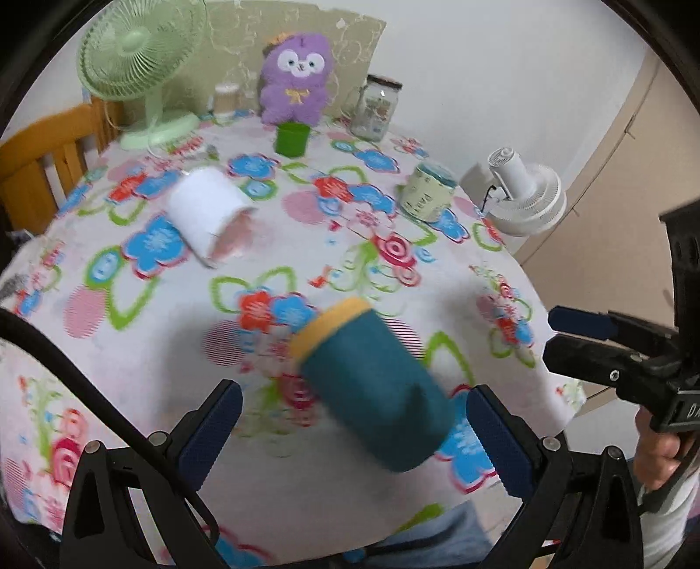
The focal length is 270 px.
Q: what's the real distance the cream mug at (427, 192) to the white fan at (525, 197)
[m] Round it.
A: 0.57 m.
Q: How much farther from the viewer is the cream mug at (427, 192) than the teal cup at (376, 394), in m? Round it.
A: 0.16 m.
Q: I need to know which of the spot at (573, 342) and the white fan at (525, 197) is farther from the camera.
A: The white fan at (525, 197).
Q: depth from camera for the spot at (455, 300)
[m] Round it.
A: 0.28 m.
Q: Order the spot at (218, 481) and the spot at (568, 229) by distance to the camera: which is closest?
A: The spot at (218, 481).
Q: Range to the spot at (394, 389), in m? Round it.
A: 0.14 m.
Q: whats closer to the camera the spot at (271, 214) or the spot at (414, 373)
A: The spot at (414, 373).
